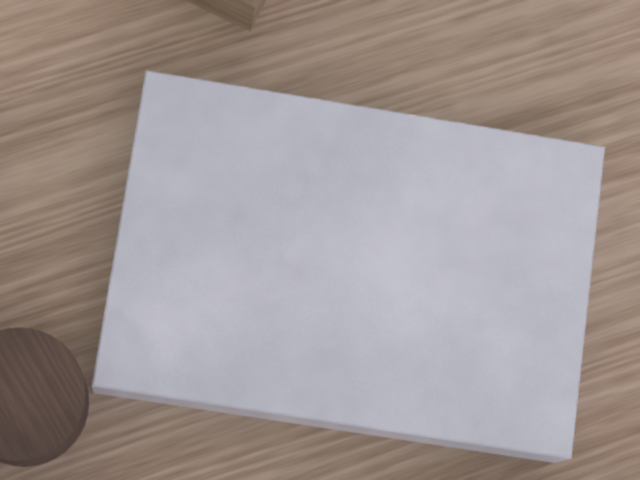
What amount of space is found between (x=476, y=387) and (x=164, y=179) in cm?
16.4

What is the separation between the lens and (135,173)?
0.706m

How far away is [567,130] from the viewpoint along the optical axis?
763 mm

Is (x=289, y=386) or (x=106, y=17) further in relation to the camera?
(x=106, y=17)

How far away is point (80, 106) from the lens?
0.741m

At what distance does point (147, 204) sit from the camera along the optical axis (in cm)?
70.4

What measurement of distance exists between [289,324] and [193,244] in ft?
0.179

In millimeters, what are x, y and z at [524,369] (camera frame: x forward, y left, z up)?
(707, -90, -57)

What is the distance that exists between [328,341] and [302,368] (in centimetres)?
1.6

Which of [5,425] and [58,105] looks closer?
[5,425]

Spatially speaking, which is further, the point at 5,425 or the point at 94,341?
the point at 94,341

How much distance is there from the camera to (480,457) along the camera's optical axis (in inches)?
28.69

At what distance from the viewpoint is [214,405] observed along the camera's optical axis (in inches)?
27.32

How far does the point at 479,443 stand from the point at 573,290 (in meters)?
0.081

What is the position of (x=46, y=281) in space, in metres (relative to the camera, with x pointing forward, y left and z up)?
(0.724, 0.123, -0.019)

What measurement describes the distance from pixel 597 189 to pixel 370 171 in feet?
0.339

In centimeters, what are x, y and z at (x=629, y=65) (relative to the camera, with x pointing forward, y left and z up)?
(77.3, -14.8, 8.4)

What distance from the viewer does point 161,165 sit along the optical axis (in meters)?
0.708

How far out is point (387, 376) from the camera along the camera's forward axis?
0.700 m

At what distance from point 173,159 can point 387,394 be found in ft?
0.456

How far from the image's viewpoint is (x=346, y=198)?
0.714 meters
